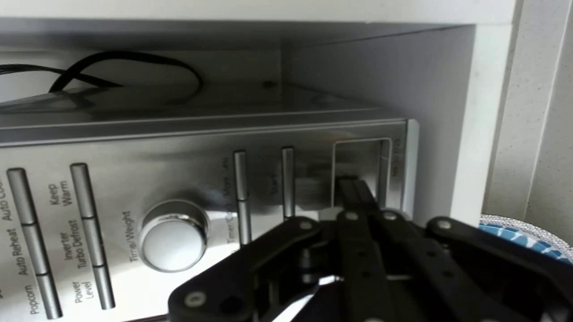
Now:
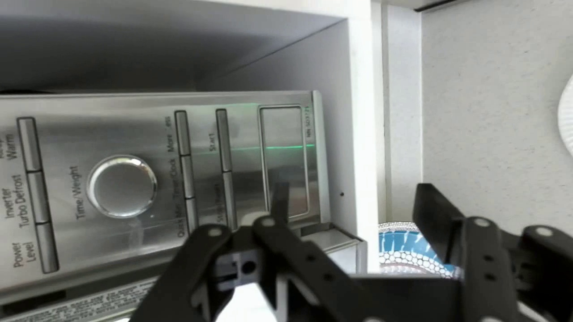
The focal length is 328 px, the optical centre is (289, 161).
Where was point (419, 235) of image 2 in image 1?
[517, 233]
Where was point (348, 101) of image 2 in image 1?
[457, 135]
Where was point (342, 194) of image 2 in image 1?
hidden
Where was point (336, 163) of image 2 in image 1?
[427, 200]
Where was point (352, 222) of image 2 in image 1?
hidden
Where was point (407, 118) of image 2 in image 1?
[531, 89]
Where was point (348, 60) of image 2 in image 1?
[467, 81]
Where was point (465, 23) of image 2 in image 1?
out of view
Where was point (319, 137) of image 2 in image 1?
[410, 174]
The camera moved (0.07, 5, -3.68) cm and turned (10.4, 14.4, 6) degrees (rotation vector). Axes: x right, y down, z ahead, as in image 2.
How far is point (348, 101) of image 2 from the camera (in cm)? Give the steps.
Match in image 1: (457, 135)
Lens distortion: small
Without the rotation = (457, 135) rotated by (-10.4, -14.4, -6) degrees = (363, 183)
Parallax in y = 183 - 101 = 82 px
Pixels from centre = 183 - 161 = 22 px
Depth = (focal length × move down - pixels from centre × move ahead) / parallax = (328 × 5 - 22 × (-3.68)) / 82 = (1640 - (-80.96)) / 82 = 1720.96 / 82 = 21.0 cm
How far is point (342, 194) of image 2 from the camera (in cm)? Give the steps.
Match in image 1: hidden, so can't triangulate
Estimated depth ≈ 22.9 cm
